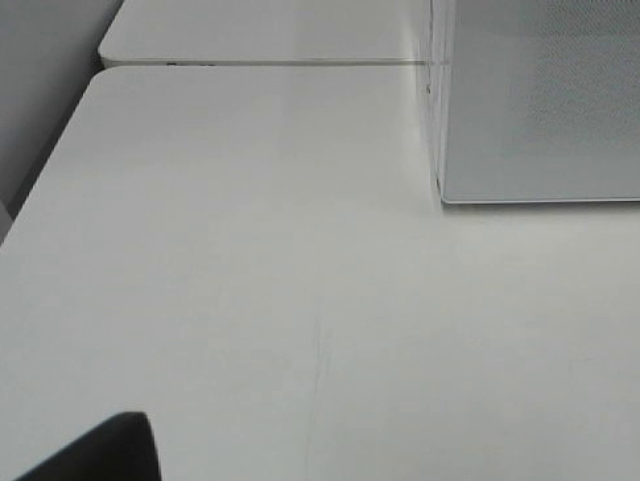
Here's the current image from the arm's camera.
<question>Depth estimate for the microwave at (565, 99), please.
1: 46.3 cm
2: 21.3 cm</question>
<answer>1</answer>
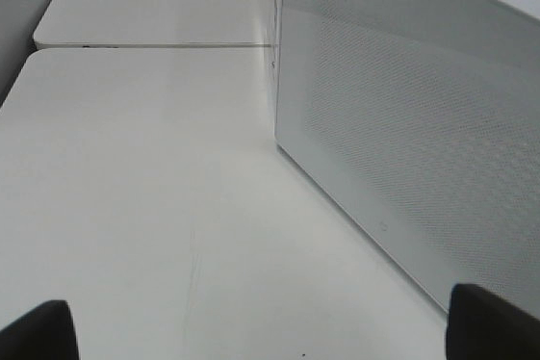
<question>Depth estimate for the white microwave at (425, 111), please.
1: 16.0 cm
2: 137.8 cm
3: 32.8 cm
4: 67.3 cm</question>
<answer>3</answer>
